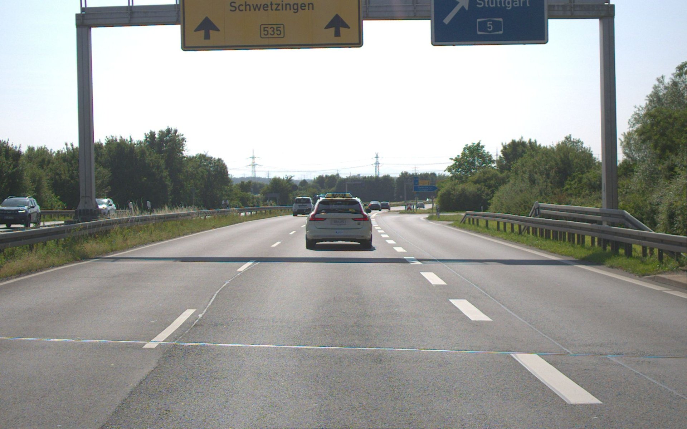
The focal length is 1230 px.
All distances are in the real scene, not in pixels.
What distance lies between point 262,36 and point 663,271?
15.8 metres

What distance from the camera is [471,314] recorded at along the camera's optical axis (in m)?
15.6

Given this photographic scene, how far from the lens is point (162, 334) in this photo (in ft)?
43.9

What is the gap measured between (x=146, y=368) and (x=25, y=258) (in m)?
14.8

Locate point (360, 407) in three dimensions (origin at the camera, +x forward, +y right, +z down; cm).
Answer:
(881, 14, 141)

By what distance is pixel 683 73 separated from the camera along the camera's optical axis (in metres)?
70.9

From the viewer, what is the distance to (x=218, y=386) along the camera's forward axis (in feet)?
31.7

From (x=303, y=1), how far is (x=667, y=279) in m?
16.7

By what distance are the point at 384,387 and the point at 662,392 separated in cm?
216

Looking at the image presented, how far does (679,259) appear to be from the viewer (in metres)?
25.0

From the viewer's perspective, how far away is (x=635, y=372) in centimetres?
1066

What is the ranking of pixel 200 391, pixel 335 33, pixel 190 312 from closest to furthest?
pixel 200 391
pixel 190 312
pixel 335 33

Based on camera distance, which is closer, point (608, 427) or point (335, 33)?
point (608, 427)

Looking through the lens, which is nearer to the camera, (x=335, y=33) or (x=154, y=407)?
(x=154, y=407)

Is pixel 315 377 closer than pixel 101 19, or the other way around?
pixel 315 377

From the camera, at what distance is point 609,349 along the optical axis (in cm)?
1242

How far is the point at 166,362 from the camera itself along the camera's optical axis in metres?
11.2

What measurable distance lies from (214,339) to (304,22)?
76.1 feet

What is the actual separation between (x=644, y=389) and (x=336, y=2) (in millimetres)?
26602

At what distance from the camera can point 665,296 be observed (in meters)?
18.8

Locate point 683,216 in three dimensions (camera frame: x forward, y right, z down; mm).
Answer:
(48029, 13409, 249)

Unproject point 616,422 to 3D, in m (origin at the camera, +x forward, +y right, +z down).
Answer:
(8.32, 1.87, 1.43)

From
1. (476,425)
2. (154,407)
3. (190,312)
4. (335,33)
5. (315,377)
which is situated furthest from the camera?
(335,33)
